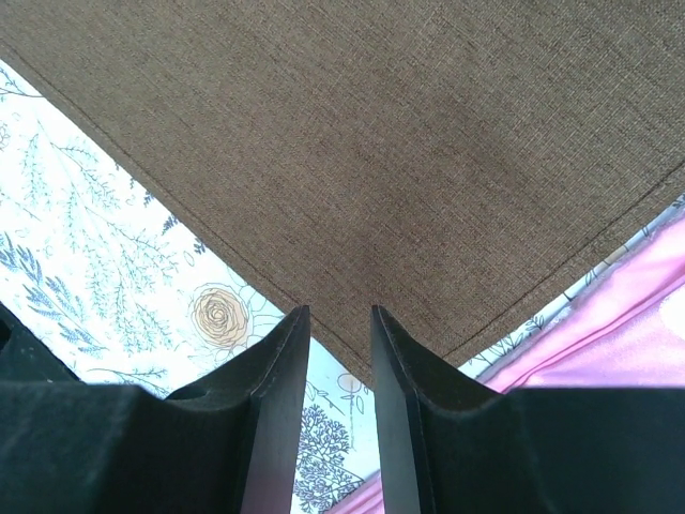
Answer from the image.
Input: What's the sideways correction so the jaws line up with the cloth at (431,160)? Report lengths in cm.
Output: My estimate is 3.9 centimeters right.
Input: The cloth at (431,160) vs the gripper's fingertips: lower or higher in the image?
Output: The cloth at (431,160) is higher in the image.
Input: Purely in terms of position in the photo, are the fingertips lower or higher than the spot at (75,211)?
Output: In the photo, the fingertips appear lower than the spot at (75,211).
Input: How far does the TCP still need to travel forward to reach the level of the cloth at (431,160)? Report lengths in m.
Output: Close to 0.069 meters.
